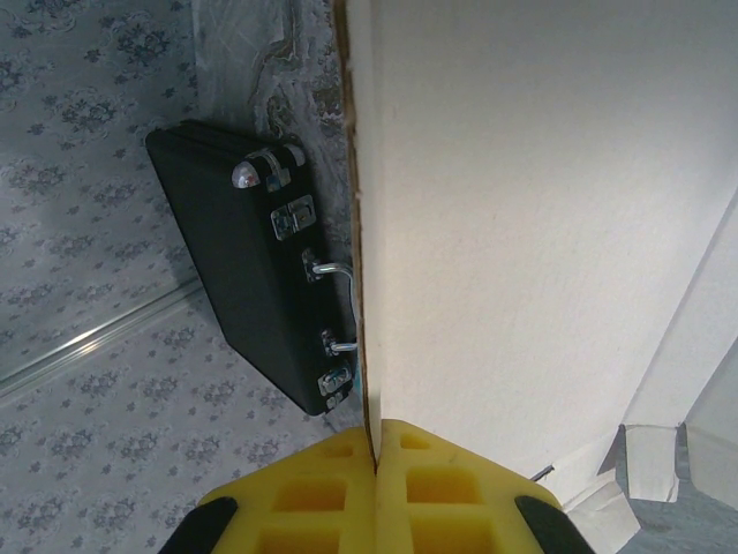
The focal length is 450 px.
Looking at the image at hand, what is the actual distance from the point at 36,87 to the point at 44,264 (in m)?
0.237

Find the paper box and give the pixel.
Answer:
(542,209)

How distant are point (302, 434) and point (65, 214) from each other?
0.444 m

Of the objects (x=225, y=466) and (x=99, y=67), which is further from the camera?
(x=225, y=466)

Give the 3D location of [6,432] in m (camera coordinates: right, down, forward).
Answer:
(-0.498, 0.211, 0.610)

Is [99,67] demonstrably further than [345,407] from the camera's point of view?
No

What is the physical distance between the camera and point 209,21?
15.00 inches

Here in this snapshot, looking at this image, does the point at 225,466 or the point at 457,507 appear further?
the point at 225,466

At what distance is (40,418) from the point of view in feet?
2.060

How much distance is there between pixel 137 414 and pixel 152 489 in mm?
110

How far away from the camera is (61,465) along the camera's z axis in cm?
60.5

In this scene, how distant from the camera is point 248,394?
71.6cm

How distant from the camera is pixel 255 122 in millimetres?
408

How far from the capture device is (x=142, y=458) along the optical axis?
0.633 metres

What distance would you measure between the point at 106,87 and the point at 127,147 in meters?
0.078

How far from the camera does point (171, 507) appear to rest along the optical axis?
0.611 metres

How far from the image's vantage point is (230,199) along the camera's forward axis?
36.3 cm

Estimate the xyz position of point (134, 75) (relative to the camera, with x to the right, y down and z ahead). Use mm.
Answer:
(-232, -198, 438)
